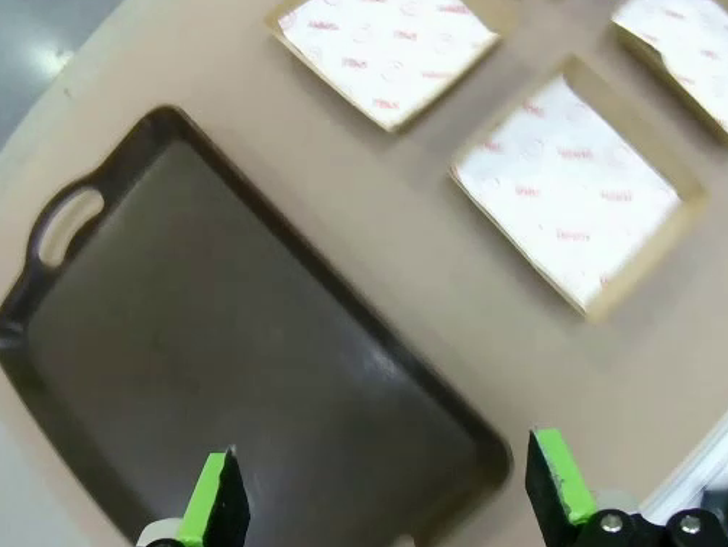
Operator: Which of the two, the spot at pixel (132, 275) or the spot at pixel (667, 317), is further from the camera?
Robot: the spot at pixel (132, 275)
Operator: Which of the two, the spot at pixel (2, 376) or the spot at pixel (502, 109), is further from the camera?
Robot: the spot at pixel (2, 376)
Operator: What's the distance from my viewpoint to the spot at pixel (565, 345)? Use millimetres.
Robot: 349 mm
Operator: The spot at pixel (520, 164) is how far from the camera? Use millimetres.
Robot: 359 mm
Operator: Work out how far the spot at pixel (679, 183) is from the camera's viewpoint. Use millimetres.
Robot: 340 mm
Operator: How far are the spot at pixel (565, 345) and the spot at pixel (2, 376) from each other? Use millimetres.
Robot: 509 mm
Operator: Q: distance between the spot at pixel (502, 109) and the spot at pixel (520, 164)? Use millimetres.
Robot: 42 mm
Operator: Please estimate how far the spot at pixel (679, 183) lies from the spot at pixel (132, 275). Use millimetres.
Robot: 434 mm
